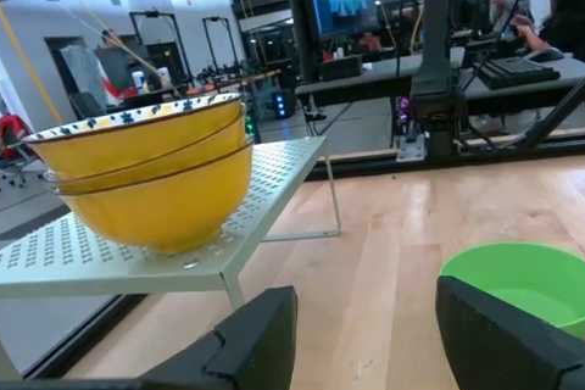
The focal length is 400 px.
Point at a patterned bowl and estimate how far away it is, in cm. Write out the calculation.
Pixel: (92, 146)
Endpoints: (42, 159), (240, 109)
Apparent span = sqrt((240 - 42)^2 + (159 - 109)^2) = 204 px
Real span: about 10.1 cm
Distance from the camera = focal length * real span / apparent span = 400 * 10.1 / 204 = 19.8 cm
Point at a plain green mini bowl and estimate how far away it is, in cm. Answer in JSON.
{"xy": [538, 277], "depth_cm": 34.5}
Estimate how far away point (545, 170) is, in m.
0.62
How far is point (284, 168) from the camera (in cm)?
39.3
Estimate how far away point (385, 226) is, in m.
0.55
